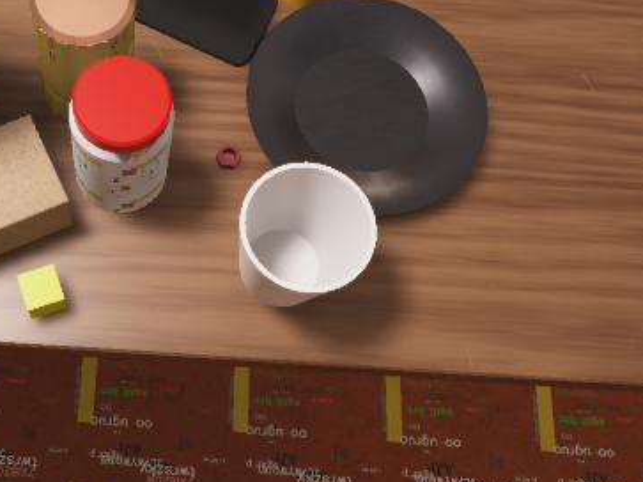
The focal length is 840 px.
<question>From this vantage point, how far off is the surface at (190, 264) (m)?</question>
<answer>0.587</answer>
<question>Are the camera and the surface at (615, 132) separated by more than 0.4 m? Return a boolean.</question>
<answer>True</answer>
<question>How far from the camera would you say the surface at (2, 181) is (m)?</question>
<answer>0.523</answer>
